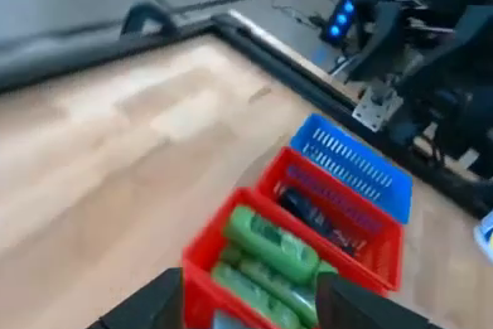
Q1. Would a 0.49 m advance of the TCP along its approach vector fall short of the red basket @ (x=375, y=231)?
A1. No

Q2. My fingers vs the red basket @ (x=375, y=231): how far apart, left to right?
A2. Right 16.5 cm

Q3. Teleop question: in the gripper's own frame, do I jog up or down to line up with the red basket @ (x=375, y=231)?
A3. Down

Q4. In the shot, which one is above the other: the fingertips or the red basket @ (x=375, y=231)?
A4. The red basket @ (x=375, y=231)

